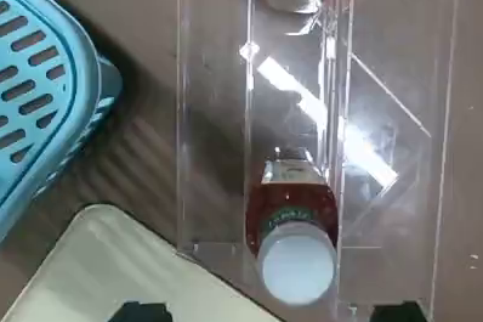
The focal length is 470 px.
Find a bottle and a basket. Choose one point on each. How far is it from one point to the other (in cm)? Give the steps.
Bottle: pixel (291, 216), depth ≈ 26.6 cm
Basket: pixel (11, 83), depth ≈ 48.0 cm
Gap across the image ≈ 31.5 cm
Depth gap = 48.0 - 26.6 = 21.4 cm
Straight-line distance = √(gap across the image² + depth gap²) = √(31.5² + 21.4²) = 38.1 cm
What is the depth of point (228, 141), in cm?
50.3
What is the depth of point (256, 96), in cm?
49.8
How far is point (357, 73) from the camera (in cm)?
50.2
